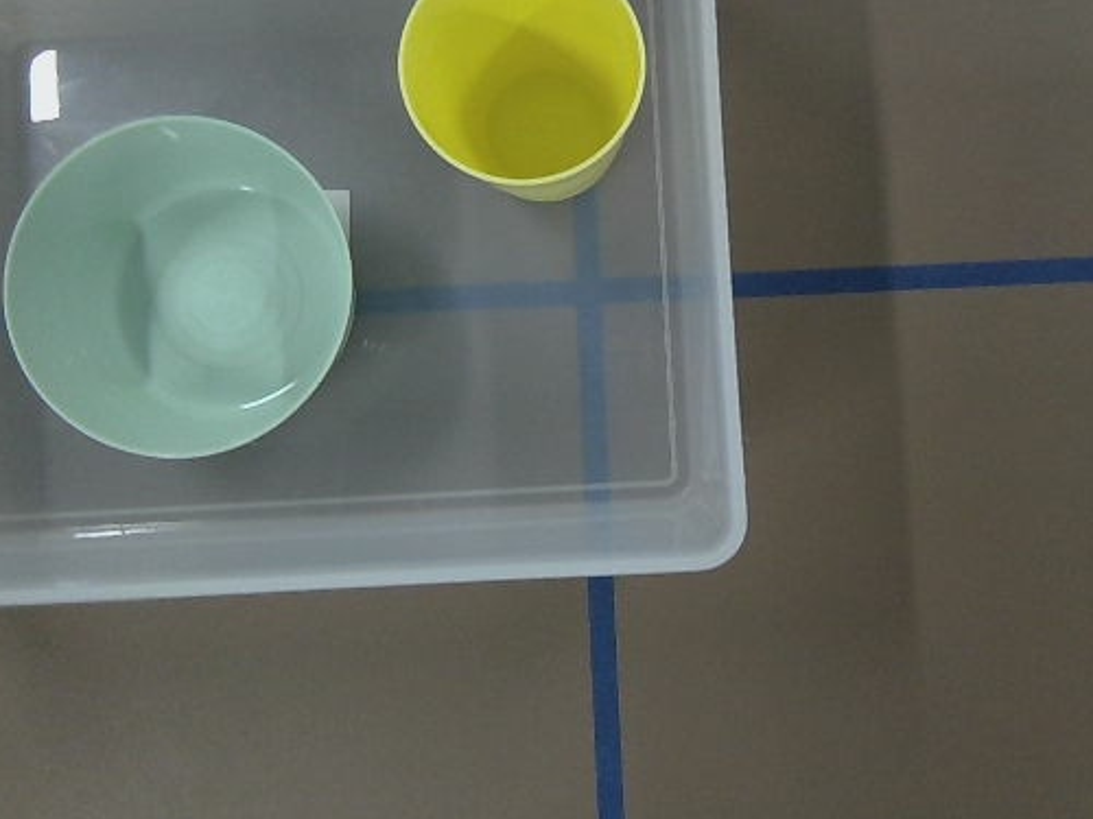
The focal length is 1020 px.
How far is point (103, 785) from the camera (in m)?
0.385
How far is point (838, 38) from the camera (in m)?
0.404
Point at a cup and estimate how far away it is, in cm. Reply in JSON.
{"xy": [178, 291], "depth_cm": 39.4}
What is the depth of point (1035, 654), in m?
0.393
